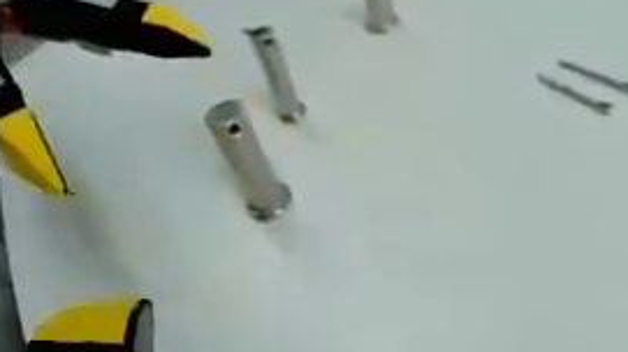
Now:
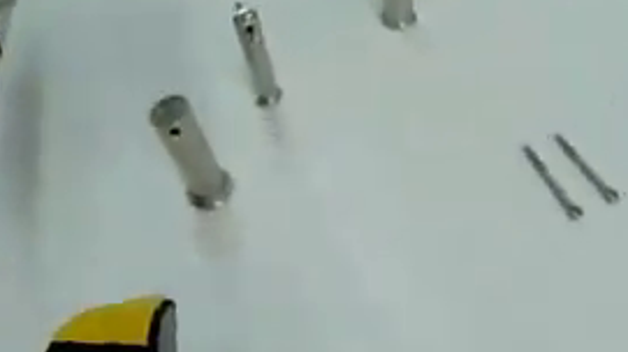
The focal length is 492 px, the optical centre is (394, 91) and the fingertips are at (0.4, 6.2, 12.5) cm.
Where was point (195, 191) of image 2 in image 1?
[255, 203]
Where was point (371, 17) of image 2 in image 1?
[359, 29]
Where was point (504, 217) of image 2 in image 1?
[547, 131]
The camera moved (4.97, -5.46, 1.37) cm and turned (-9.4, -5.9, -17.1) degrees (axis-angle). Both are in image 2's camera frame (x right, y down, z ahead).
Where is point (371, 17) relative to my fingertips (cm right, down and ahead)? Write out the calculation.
Match in image 1: (359, 29)
Lens distortion: small
With the camera's turn undone = (359, 29) rotated by (9.4, 5.9, 17.1) degrees = (442, -55)
Shift in y = -55 − 17 = -72 px
Pixels from centre = -55 − 91 = -146 px
Depth = (focal length × move down − pixels from centre × move ahead) ÷ shift = (492 × (-5.46) − (-146) × 1.37) ÷ (-72) = (-2686.32 − (-200.02)) ÷ (-72) = -2486.3 ÷ (-72) = 34.5 cm
Right of the camera = (x − centre x) × depth ÷ focal length = (371 − 394) × 34.5 ÷ 492 = -1.6 cm
Down from the camera = (y − centre y) × depth ÷ focal length = (17 − 91) × 34.5 ÷ 492 = -5.2 cm
Offset = (right, down, depth) − fingertips = (-1.6, -5.2, 34.5) − (0.4, 6.2, 12.5) = (-2.0, -11.4, 22.0) cm
Is that point where the fingertips would close? no
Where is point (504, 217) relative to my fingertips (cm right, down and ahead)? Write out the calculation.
Match in image 1: (547, 131)
Lens distortion: small
With the camera's turn undone = (547, 131) rotated by (9.4, 5.9, 17.1) degrees = (595, 103)
Shift in y = 103 − 217 = -114 px
Pixels from centre = 103 − 91 = 12 px
Depth = (focal length × move down − pixels from centre × move ahead) ÷ shift = (492 × (-5.46) − 12 × 1.37) ÷ (-114) = (-2686.32 − 16.44) ÷ (-114) = -2702.76 ÷ (-114) = 23.7 cm
Right of the camera ≈ 5.5 cm
Down from the camera ≈ 6.4 cm
Offset = (right, down, depth) − fingertips = (5.5, 6.4, 23.7) − (0.4, 6.2, 12.5) = (5.1, 0.2, 11.2) cm
Is that point where the fingertips would close? no
